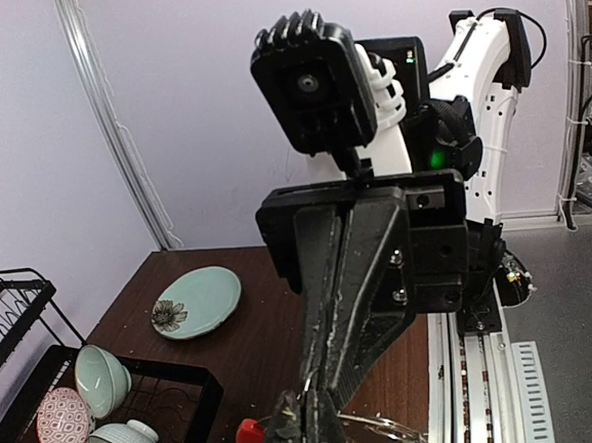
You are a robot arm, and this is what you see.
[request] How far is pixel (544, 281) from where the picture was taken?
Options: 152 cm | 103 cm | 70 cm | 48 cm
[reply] 48 cm
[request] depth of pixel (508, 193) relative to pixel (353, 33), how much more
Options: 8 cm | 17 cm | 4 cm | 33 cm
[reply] 8 cm
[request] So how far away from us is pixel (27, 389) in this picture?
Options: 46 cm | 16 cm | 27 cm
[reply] 46 cm
